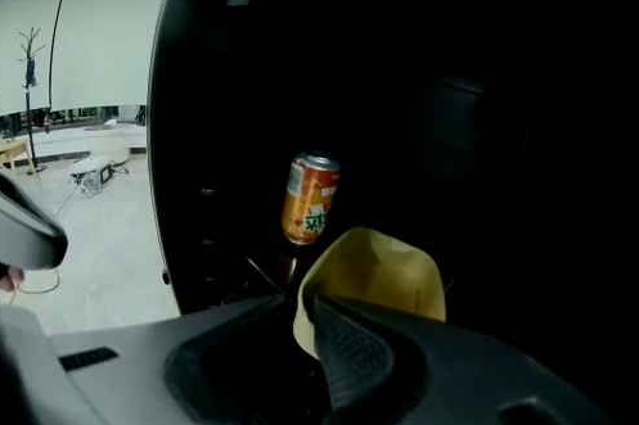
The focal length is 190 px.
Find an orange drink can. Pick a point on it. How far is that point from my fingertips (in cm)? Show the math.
Where the fingertips would meet: pixel (281, 287), depth ≈ 10.7 cm
Orange drink can: pixel (311, 200), depth ≈ 22.2 cm
Forward = object depth − fingertip depth = 22.2 − 10.7 = 11.5 cm
Right of the fingertips ≈ 2.8 cm
Down from the fingertips ≈ -4.9 cm
Straight-line distance = √(forward² + right² + down²) = √(11.5² + 2.8² + (-4.9)²) = 12.8 cm
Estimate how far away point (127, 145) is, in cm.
186.9
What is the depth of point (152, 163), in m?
0.158
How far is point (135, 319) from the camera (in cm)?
54.4
